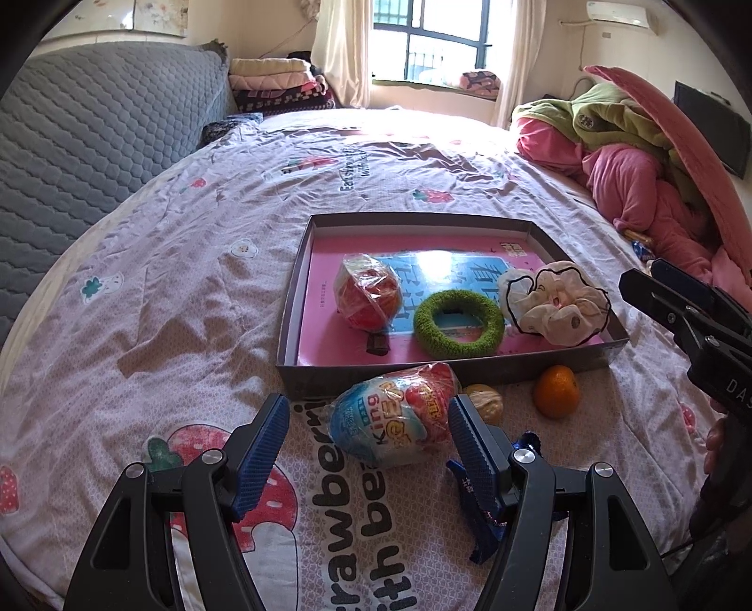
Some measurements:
Prompt: To crop away whatever lies beyond the blue wrapper located at x=483, y=527, on the side opposite the wrapped red ball located at x=367, y=292, which edge of the image would you trim, right or left?
Response: right

Prompt: From the viewpoint of someone looking back toward the camera, is the blue wrapper located at x=483, y=527 left of the wrapped red ball located at x=367, y=292?
Response: yes

